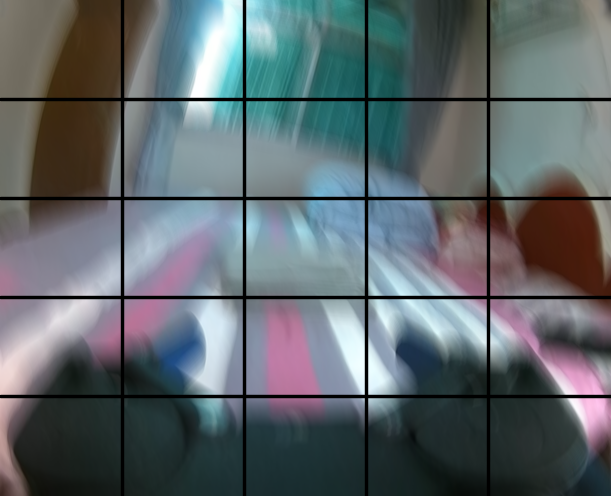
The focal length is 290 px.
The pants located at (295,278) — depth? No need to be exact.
That's 0.5m.
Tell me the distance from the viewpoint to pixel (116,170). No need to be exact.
Close to 1.6m.
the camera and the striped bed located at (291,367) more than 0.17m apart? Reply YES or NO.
YES
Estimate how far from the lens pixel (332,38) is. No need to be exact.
1.8m.
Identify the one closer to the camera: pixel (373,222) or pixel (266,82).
The closer one is pixel (373,222).
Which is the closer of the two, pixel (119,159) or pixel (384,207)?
pixel (384,207)
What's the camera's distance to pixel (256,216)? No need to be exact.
That's 1.2m.
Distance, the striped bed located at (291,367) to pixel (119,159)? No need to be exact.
2.0m
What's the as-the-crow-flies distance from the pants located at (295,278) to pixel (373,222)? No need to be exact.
The distance is about 0.7m.
